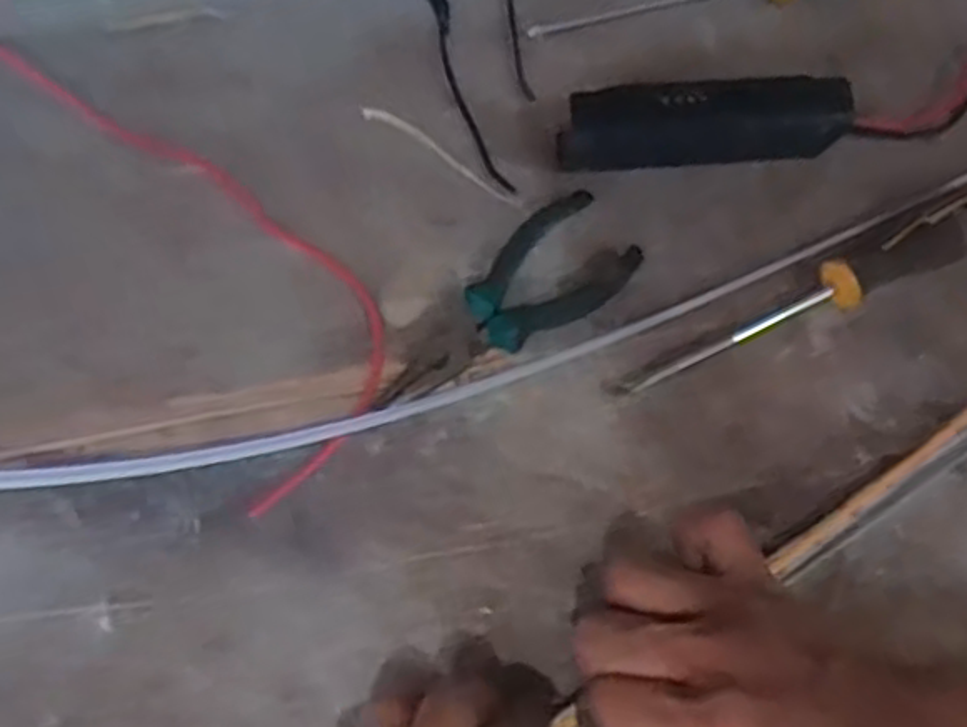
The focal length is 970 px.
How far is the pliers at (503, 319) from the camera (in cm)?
46.7
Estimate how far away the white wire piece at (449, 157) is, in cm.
51.8
